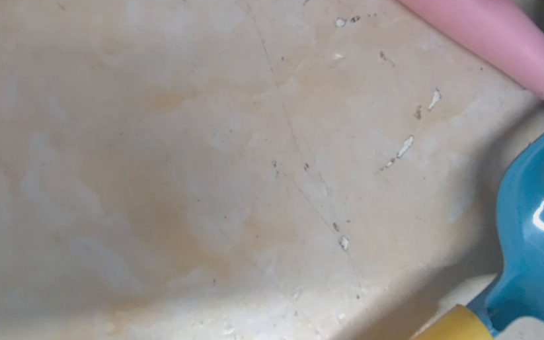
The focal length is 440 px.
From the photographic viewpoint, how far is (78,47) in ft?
0.474

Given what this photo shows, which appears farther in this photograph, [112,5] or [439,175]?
[439,175]

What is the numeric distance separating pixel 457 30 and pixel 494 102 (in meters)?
0.036

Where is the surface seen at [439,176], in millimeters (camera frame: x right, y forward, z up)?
(64, 181, -2)

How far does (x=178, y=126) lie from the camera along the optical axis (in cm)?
15.5

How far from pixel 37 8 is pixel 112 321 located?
0.338 ft

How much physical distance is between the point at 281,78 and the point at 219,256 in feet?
0.212

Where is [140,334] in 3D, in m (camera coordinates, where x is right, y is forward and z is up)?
(-0.046, 0.155, -0.053)

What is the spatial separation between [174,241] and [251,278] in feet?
0.101

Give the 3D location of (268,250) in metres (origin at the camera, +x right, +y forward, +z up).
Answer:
(-0.002, 0.165, -0.027)

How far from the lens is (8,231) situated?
142mm

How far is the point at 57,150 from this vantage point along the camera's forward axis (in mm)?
145

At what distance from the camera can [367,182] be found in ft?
0.570

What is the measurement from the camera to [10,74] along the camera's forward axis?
0.139 meters

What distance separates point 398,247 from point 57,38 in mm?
144

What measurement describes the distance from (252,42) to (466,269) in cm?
11.8

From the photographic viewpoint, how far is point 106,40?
147 mm

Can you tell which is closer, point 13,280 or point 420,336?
point 13,280

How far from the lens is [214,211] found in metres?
0.160

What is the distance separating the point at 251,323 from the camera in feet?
0.542
